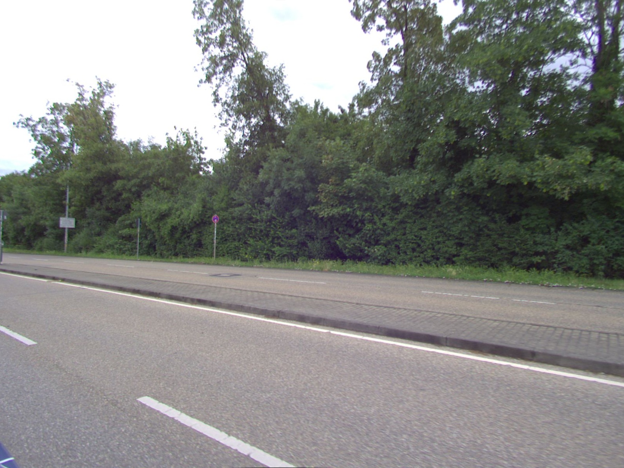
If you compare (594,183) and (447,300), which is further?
(594,183)

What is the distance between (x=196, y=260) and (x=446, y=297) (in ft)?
57.0

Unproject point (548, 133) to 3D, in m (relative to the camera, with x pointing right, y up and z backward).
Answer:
(9.53, 3.95, -16.50)

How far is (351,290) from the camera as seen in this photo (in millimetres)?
10797

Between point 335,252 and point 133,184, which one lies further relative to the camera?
point 133,184

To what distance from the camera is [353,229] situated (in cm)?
1810

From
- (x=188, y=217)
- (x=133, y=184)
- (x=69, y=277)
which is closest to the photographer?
(x=69, y=277)

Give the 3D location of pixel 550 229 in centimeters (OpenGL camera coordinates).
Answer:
(788, 14, -1357)

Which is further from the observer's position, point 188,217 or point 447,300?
point 188,217

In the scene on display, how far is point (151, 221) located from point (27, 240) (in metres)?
28.7

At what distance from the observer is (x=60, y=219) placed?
3527cm

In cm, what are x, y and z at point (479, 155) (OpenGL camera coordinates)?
(550, 253, -1330)

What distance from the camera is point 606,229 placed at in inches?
490

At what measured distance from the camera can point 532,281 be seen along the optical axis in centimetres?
1231

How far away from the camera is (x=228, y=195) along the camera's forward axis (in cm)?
2292

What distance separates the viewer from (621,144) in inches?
534

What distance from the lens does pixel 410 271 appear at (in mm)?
14950

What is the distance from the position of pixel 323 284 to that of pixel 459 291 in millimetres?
3915

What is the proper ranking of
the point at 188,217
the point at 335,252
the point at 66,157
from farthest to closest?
the point at 66,157 → the point at 188,217 → the point at 335,252

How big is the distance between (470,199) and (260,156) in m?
14.9

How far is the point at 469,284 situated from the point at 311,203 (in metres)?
8.21

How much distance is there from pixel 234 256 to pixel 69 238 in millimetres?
24424

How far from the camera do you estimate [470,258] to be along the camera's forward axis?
1485cm
